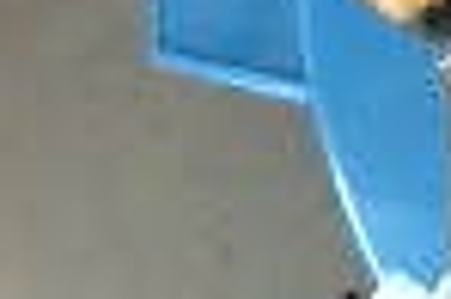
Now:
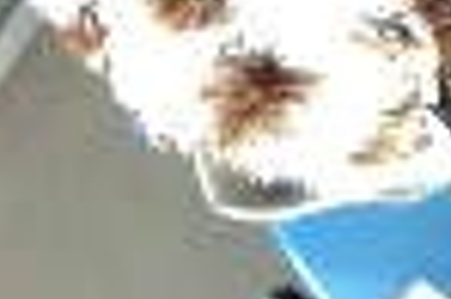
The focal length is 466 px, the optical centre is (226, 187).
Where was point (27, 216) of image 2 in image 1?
[15, 121]
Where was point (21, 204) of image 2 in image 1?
[9, 108]
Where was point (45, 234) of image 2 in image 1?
[35, 142]
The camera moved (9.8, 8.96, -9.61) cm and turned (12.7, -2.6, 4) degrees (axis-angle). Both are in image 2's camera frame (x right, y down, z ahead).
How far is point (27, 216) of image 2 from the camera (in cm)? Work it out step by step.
In image 1: (15, 121)
Lens distortion: too large to triangulate
Depth by eye ≈ 240.8 cm
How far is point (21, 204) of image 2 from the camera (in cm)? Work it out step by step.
In image 1: (9, 108)
Lens distortion: too large to triangulate
Depth by eye ≈ 244.5 cm
